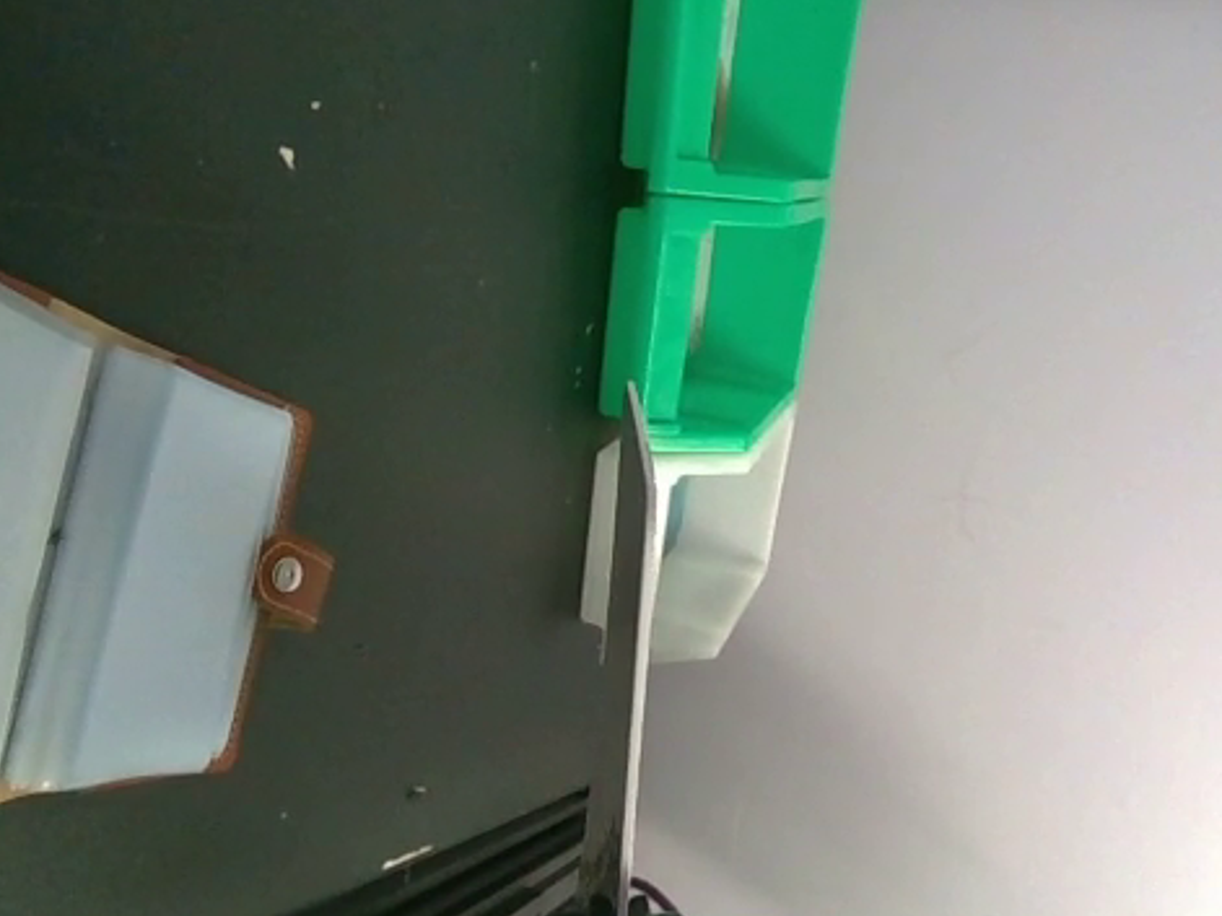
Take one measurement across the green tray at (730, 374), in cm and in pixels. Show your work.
True span ~ 11.5 cm
Opposite edges: (697, 449), (724, 204)
Span in pixels = sqrt((724 - 697)**2 + (449 - 204)**2) = 246 px
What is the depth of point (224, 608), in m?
0.26
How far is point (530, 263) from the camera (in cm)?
41.1
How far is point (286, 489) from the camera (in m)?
0.28
